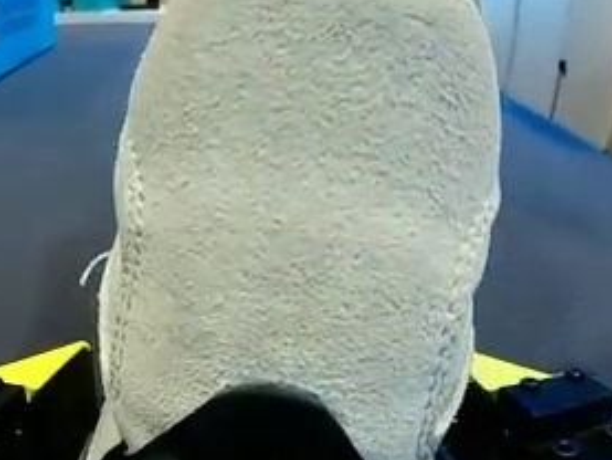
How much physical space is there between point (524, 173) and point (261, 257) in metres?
0.325

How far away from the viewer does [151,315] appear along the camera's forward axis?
0.064 metres

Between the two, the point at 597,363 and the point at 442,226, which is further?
the point at 597,363

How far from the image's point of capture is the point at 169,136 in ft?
0.205

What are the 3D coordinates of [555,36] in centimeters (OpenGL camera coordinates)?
(141.1, 101.4, -216.3)

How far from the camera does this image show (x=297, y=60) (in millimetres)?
61

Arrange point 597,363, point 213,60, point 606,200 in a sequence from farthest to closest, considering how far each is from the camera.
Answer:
point 606,200 > point 597,363 > point 213,60

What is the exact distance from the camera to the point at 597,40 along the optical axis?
7.476ft

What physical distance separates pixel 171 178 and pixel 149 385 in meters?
0.031

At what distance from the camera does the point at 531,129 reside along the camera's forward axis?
44.5 cm

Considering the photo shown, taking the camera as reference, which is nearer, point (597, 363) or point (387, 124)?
point (387, 124)

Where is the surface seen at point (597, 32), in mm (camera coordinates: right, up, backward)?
(1810, 1123, -2253)

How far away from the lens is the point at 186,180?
63 mm

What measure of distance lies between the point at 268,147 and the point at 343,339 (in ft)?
0.093

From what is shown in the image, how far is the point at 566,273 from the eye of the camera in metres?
0.217

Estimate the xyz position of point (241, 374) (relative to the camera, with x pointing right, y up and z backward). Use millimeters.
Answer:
(-9, -20, -63)

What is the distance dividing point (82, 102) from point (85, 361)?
342 millimetres

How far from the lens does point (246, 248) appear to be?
63mm

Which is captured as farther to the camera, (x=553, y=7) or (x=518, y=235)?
(x=553, y=7)

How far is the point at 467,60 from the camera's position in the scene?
6.4 centimetres

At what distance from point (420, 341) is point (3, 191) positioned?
24.7 centimetres

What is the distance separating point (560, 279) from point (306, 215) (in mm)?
200

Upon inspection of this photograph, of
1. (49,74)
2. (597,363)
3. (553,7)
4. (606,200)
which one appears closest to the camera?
(597,363)
